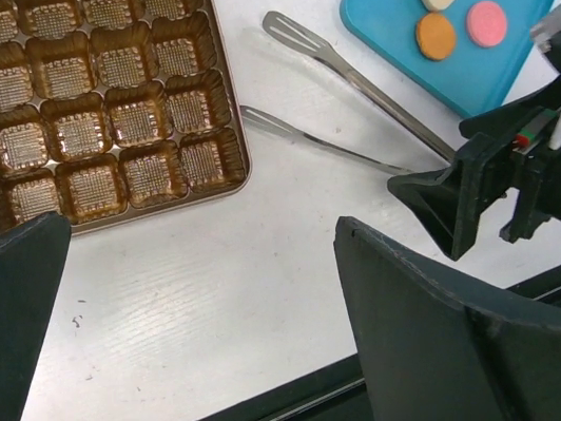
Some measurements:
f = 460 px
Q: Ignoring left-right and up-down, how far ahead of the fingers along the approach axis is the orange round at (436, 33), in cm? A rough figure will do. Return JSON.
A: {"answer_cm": 29}
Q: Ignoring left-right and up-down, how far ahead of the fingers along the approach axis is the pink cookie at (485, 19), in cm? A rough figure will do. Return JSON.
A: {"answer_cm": 31}
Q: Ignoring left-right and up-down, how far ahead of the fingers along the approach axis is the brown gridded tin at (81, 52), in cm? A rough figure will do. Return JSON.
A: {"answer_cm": 21}
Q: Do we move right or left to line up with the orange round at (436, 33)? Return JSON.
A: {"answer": "right"}
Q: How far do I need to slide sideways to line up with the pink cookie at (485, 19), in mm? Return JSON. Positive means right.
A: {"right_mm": 262}
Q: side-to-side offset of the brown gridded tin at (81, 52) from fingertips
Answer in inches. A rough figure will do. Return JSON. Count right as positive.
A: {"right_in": -4}
